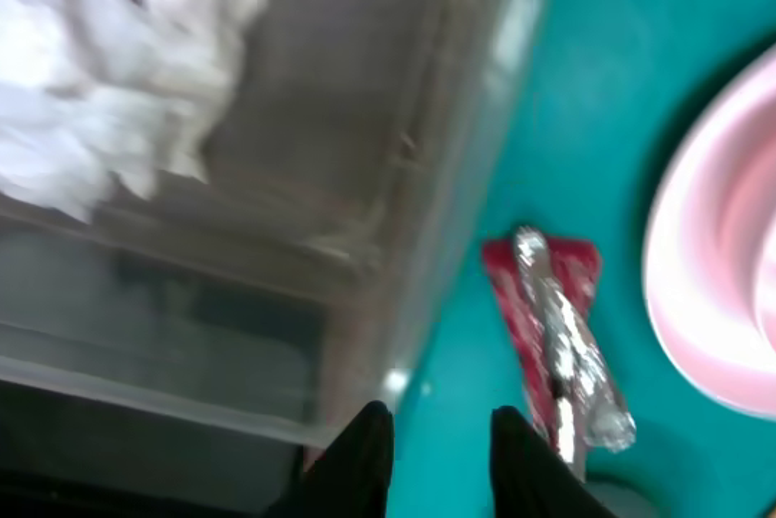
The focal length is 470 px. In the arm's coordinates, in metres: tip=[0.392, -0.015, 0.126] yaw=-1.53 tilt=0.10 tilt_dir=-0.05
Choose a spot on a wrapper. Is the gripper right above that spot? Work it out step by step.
Wrapper: at (556, 331)
Going straight down, the gripper lands at: (438, 239)
Gap right in the picture ≈ 0.051 m
Gap up in the picture ≈ -0.033 m
Picture right, in the arm's axes = (cos(yaw), sin(yaw)) = (cos(-1.53), sin(-1.53)) = (0.041, -0.999)
Picture up, in the arm's axes = (-sin(yaw), cos(yaw)) = (0.999, 0.041)
Move = gap right · picture right + gap up · picture up = 0.051 · (0.041, -0.999) + (-0.033) · (0.999, 0.041) = (-0.031, -0.052) m
Target = tip + move = (0.392, -0.015) + (-0.031, -0.052) = (0.361, -0.067) m
Length of the move = √((-0.031)² + (-0.052)²) = 0.061 m
Lined up (within 0.02 m)? 0.061 ≥ 0.02, so no
